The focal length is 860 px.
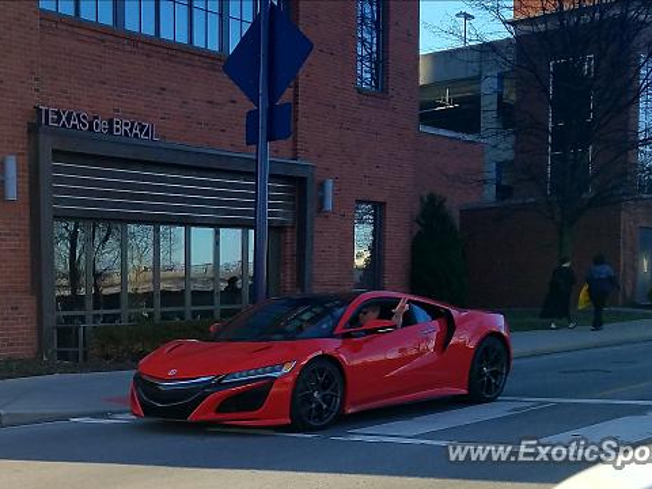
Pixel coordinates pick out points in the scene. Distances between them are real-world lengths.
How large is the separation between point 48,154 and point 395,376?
26.1 feet

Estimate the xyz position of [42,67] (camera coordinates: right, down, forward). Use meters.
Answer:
(-4.68, -2.93, 14.22)

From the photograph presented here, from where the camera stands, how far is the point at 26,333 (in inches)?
541

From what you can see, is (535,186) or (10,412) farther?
(535,186)

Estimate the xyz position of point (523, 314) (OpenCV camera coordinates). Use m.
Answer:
(5.64, 2.00, 24.34)

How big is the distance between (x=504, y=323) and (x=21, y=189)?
8.14 meters

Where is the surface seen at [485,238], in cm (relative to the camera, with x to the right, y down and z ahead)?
(569, -22, 3040)

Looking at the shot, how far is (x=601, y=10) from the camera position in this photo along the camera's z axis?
2051cm

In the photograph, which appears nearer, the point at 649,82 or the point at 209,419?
the point at 209,419

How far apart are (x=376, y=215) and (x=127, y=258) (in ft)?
23.0

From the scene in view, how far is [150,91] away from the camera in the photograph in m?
15.7

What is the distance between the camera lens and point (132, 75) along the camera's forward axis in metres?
15.4

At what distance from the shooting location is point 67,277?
48.9 ft

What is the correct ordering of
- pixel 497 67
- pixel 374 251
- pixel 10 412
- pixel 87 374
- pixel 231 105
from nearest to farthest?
pixel 10 412 → pixel 87 374 → pixel 231 105 → pixel 374 251 → pixel 497 67

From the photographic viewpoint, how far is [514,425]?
8.26m

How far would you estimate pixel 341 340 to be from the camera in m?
8.37

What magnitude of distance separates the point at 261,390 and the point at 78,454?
65.8 inches

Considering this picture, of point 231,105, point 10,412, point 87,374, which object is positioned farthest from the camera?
point 231,105

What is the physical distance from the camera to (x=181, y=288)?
662 inches

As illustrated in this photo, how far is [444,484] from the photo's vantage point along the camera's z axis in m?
6.05

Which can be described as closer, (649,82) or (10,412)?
(10,412)

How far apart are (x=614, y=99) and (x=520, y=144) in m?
3.52

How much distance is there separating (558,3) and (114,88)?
11655 millimetres
